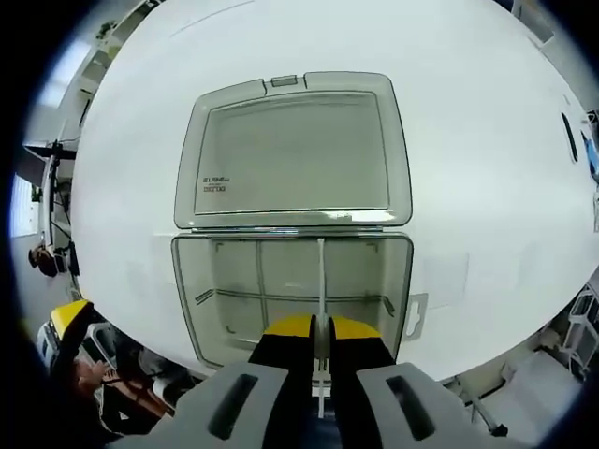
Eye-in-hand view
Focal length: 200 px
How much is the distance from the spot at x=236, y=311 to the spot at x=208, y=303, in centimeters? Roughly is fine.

roughly 3 centimeters

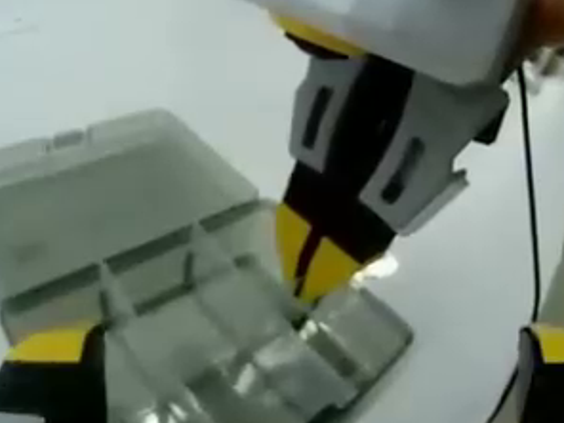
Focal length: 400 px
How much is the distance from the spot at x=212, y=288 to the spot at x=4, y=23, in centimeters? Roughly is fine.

roughly 43 centimeters

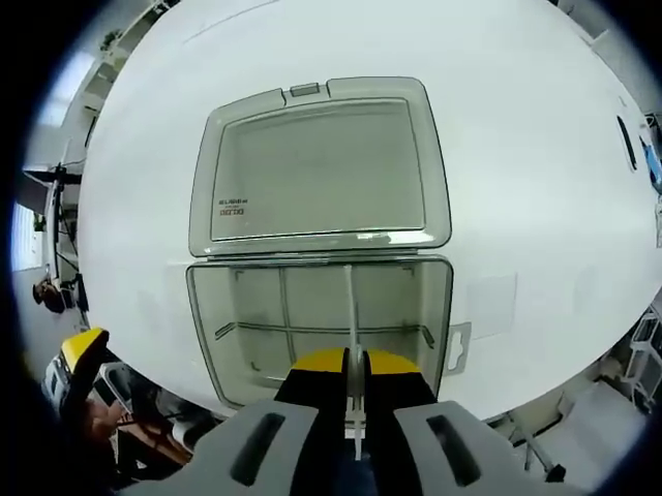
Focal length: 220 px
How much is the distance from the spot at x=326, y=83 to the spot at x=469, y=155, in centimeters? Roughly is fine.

roughly 12 centimeters

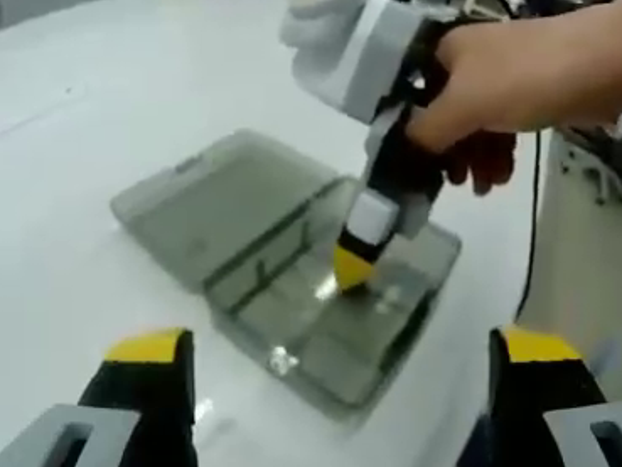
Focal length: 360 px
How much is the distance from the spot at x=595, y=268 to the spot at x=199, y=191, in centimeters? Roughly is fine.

roughly 194 centimeters

